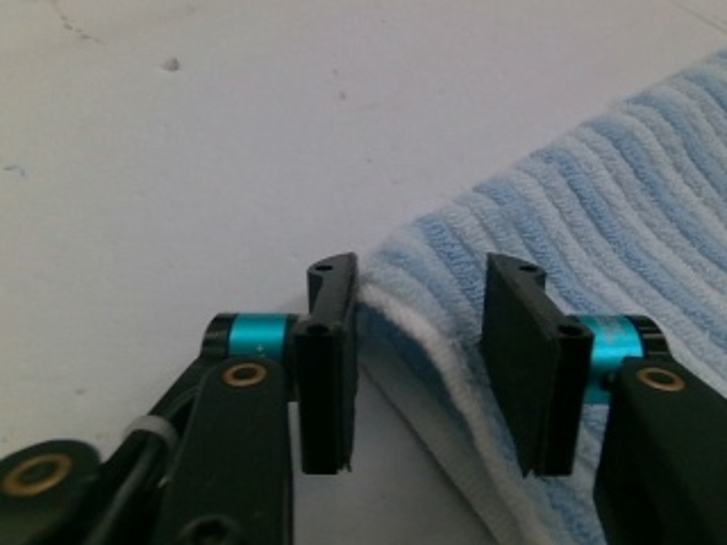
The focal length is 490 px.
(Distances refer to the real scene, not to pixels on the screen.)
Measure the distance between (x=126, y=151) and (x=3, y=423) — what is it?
78 millimetres

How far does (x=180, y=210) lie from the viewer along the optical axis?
0.131 metres

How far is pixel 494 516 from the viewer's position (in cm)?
9.2

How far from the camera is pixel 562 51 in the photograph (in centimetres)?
17.5

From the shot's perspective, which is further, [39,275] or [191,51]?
[191,51]

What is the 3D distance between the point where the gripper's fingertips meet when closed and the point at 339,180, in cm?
4.5

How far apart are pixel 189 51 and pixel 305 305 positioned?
109mm

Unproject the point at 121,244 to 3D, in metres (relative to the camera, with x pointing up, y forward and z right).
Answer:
(0.007, 0.125, -0.061)

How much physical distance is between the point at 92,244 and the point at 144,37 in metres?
0.089

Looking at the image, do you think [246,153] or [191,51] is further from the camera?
[191,51]

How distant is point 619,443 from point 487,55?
14.6 centimetres

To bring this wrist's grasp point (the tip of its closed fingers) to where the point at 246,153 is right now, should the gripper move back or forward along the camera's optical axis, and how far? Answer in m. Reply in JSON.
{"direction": "forward", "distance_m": 0.030}

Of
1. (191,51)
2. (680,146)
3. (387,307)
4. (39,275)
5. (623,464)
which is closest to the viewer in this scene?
(623,464)

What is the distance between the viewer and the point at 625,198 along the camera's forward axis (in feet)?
0.414

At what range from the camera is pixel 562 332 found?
0.071 meters

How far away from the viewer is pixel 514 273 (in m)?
0.089

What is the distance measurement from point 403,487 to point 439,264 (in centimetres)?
4.5

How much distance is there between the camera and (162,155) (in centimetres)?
14.1

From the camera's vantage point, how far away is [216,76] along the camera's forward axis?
16.1cm

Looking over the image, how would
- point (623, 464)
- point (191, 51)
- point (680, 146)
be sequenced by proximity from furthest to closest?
point (191, 51)
point (680, 146)
point (623, 464)

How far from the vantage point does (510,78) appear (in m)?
0.166

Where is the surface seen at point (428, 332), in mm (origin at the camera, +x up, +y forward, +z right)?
(-11, 94, 12)

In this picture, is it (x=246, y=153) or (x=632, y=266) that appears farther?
(x=246, y=153)

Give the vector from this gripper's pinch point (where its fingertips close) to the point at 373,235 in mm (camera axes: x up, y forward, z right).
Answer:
(16, 16, -10)

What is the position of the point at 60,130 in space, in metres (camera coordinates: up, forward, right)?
(0.042, 0.146, -0.090)

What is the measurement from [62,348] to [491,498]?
96mm

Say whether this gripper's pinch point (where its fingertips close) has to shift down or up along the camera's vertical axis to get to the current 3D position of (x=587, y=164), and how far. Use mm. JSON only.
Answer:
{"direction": "up", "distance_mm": 35}
